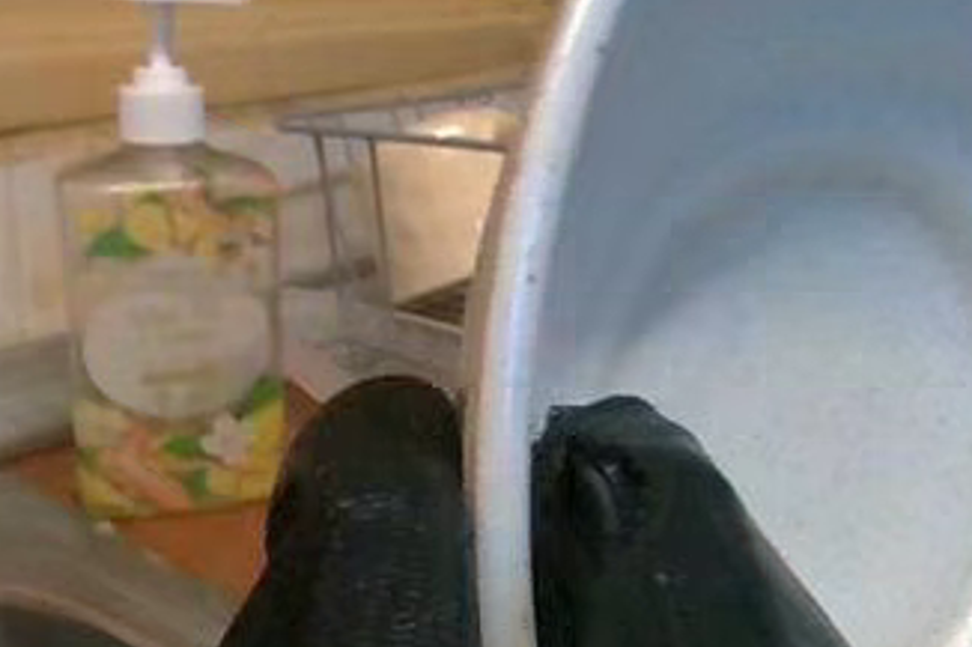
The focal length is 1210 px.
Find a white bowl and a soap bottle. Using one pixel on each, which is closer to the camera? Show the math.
White bowl: at (925, 174), depth ≈ 13.8 cm
Soap bottle: at (168, 219), depth ≈ 40.6 cm
Comparison: 13.8 < 40.6
Closer to the camera: white bowl
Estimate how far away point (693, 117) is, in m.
0.11
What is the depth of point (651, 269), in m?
0.12
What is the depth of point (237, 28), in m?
0.58
